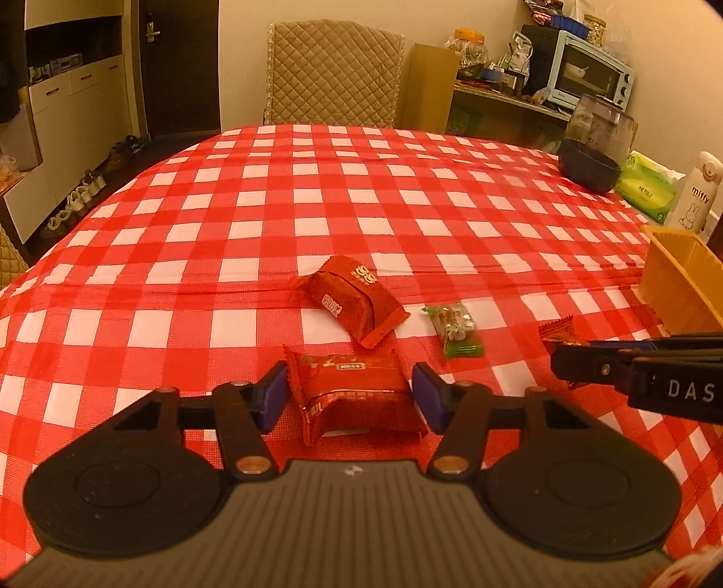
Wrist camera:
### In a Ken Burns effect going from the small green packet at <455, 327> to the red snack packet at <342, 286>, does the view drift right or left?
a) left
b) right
a

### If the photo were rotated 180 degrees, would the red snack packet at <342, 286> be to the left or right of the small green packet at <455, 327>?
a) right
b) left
a

